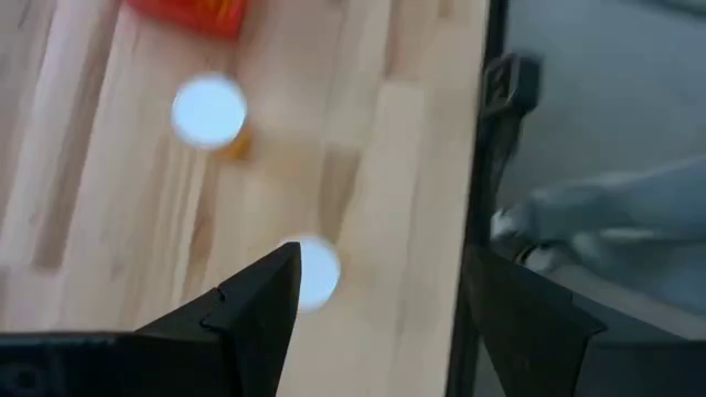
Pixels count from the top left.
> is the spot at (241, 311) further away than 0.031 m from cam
yes
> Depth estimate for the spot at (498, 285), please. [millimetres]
87 mm
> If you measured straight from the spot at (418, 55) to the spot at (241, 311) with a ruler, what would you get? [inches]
12.4 in
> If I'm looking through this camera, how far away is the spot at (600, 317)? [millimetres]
65 mm
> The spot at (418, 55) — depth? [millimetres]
327 mm
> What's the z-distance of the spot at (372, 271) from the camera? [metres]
0.304 m
